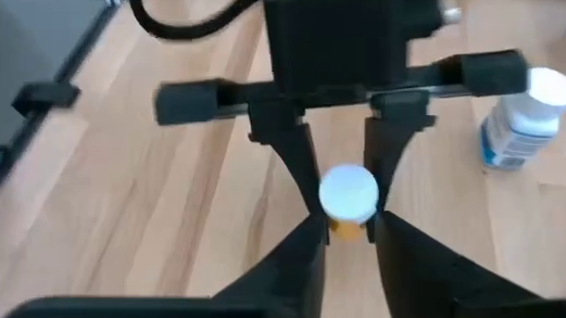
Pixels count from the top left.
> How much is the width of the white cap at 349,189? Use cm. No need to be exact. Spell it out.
three centimetres
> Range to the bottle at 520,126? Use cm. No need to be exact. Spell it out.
twenty-seven centimetres
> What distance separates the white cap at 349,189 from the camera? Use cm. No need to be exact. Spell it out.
sixteen centimetres
